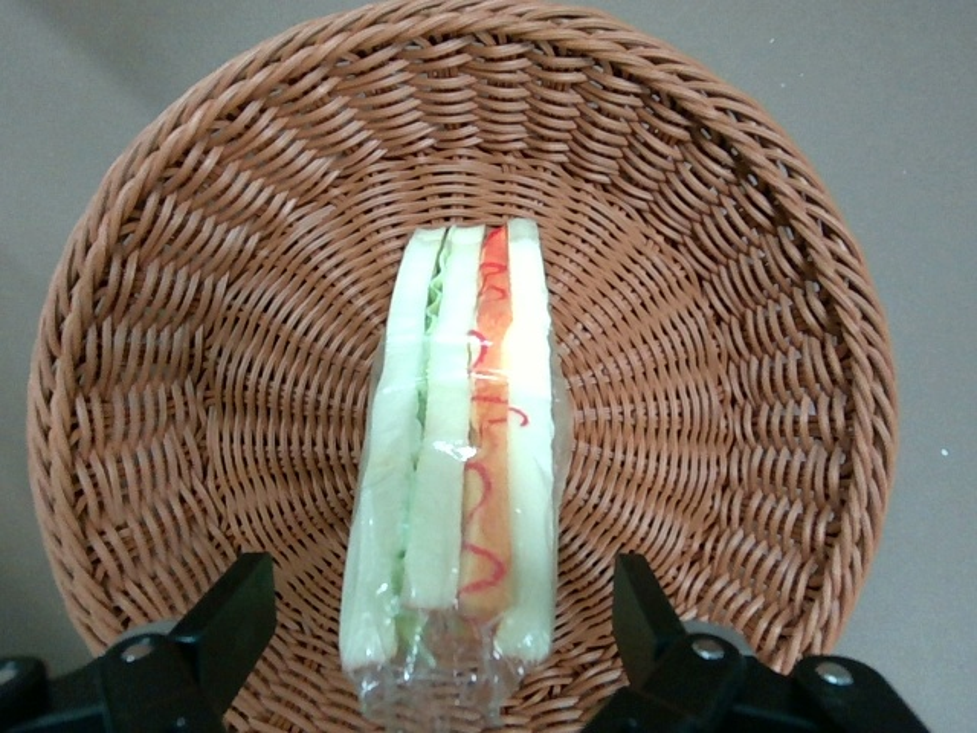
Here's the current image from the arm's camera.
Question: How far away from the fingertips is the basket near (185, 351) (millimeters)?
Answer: 143

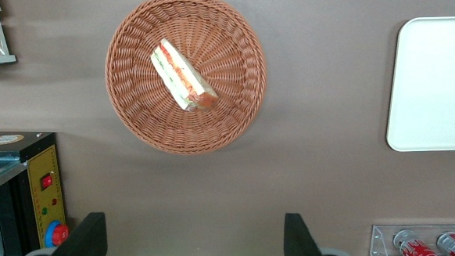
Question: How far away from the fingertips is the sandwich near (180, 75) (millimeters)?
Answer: 370

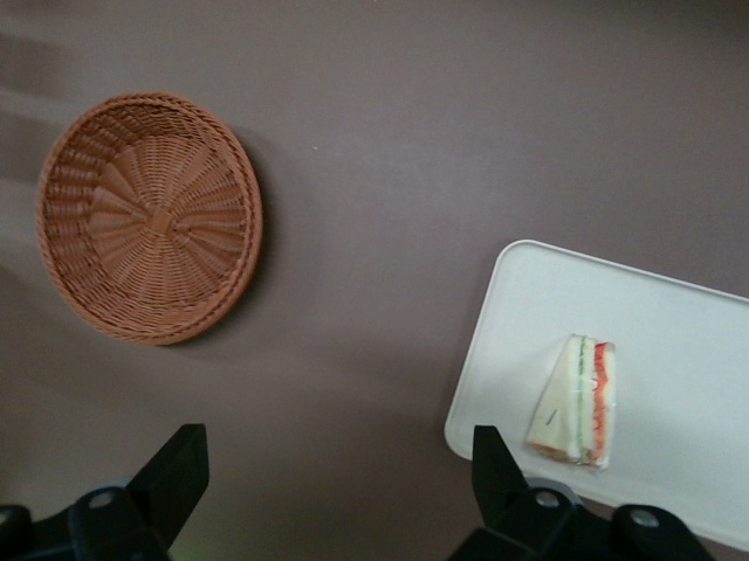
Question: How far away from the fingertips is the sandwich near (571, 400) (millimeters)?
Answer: 370

